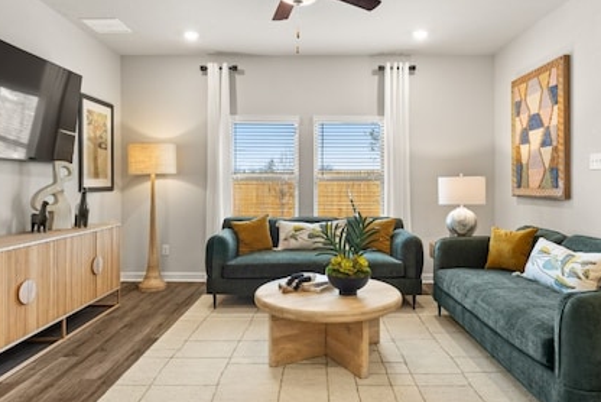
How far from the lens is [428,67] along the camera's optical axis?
5.39m

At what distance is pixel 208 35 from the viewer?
4.64m

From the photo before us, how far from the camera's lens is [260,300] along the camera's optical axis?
2852mm

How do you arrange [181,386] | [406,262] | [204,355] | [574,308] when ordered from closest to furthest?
1. [574,308]
2. [181,386]
3. [204,355]
4. [406,262]

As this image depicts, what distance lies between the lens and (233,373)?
281 centimetres

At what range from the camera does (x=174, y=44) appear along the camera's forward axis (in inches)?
195

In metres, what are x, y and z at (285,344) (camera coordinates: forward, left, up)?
(2.92, 0.10, -0.92)

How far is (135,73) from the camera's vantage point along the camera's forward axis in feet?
17.8

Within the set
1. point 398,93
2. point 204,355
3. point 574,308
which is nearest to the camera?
point 574,308

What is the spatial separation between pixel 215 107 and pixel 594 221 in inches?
154

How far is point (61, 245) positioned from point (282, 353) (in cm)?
185

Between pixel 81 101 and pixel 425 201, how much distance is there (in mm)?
3939

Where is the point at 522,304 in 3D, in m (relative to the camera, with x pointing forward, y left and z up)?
(2.57, -1.26, -0.58)

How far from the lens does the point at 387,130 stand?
5.31m

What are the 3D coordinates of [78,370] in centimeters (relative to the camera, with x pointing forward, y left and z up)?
(290, 140, -107)

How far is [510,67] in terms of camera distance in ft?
16.2

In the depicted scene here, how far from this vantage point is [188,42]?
16.0ft

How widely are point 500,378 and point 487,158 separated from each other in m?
3.28

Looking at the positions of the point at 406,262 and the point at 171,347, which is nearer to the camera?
the point at 171,347

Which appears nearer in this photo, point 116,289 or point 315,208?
point 116,289

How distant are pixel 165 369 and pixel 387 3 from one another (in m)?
3.31

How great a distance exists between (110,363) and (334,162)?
329 cm

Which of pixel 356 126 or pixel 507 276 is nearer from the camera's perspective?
pixel 507 276
